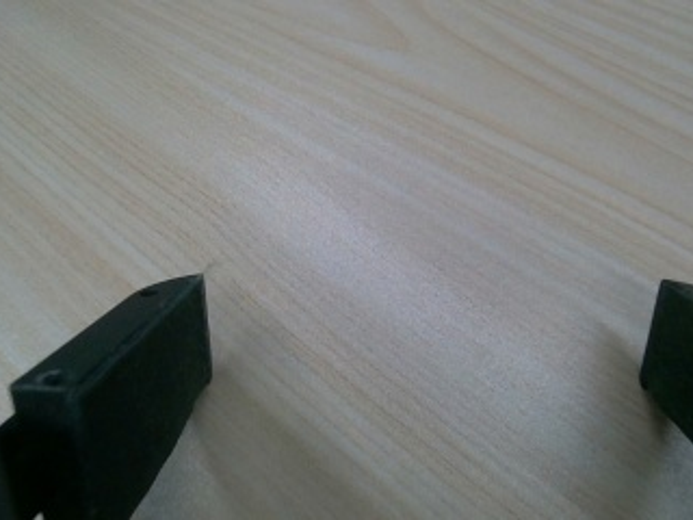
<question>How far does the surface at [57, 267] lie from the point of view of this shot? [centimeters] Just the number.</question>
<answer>11.4</answer>
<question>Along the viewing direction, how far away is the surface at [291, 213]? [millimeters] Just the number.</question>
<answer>118</answer>
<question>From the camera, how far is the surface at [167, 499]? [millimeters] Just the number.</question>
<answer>89</answer>
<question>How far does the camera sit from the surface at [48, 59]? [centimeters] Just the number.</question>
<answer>14.9</answer>
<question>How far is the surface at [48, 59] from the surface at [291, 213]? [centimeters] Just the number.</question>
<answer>9.7</answer>
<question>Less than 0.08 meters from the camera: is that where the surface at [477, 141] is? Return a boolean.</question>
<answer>False</answer>
